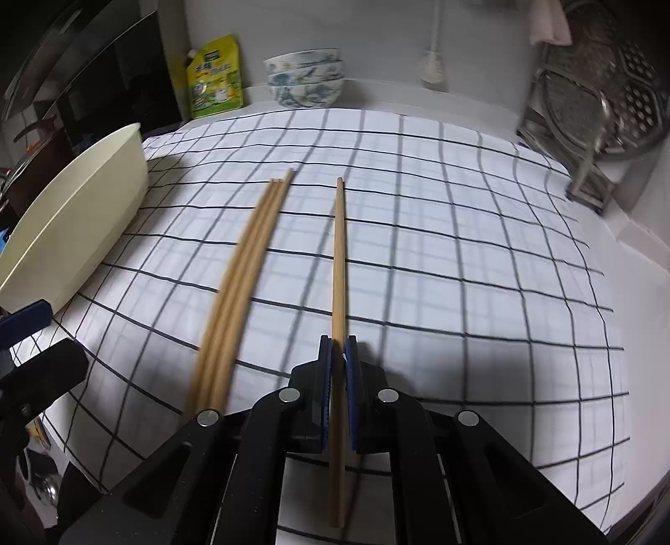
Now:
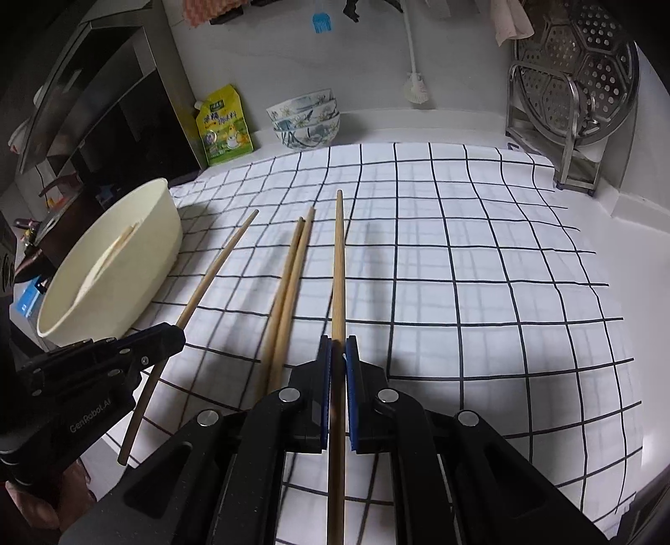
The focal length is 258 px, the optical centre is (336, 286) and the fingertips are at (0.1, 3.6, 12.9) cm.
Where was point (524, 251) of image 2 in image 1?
[536, 258]
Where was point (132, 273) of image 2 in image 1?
[81, 227]
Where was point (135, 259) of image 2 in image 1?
[87, 211]
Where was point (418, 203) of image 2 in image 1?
[423, 182]
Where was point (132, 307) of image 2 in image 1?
[81, 268]
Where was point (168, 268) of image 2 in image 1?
[125, 224]
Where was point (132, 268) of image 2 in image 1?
[84, 221]
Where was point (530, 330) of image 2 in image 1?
[540, 350]
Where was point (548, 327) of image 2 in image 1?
[557, 349]
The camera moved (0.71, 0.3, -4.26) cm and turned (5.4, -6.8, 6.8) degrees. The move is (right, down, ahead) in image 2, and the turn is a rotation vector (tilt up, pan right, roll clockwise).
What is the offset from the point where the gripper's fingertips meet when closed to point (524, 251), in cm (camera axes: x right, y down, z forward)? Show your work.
Same point in image 1: (536, 258)
Lens distortion: too large to triangulate
Estimated depth ≈ 18.6 cm
Right of the camera ≈ 16.9 cm
Down from the camera ≈ -3.1 cm
Offset = (right, down, depth) − fingertips = (16.9, -3.1, 18.6) − (0.1, 3.6, 12.9) = (16.8, -6.7, 5.7) cm
Would the fingertips close on that exact spot? no
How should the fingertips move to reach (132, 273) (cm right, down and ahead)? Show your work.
Same point in image 1: (81, 227)
Lens distortion: too large to triangulate
Estimated depth ≈ 19.7 cm
Right of the camera ≈ -20.3 cm
Down from the camera ≈ -1.3 cm
Offset = (right, down, depth) − fingertips = (-20.3, -1.3, 19.7) − (0.1, 3.6, 12.9) = (-20.4, -4.9, 6.8) cm
Would the fingertips close on that exact spot? no
